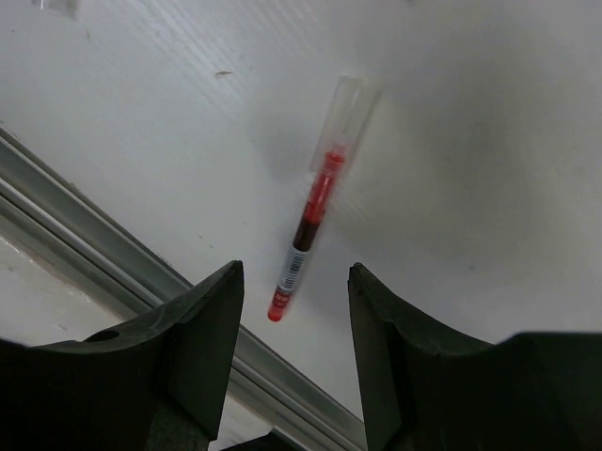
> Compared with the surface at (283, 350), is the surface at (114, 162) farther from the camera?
no
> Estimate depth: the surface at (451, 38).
0.129 m
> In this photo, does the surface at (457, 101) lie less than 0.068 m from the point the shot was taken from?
no
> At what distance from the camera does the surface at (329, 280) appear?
0.201 m
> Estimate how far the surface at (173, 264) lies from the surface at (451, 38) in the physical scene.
0.180 m
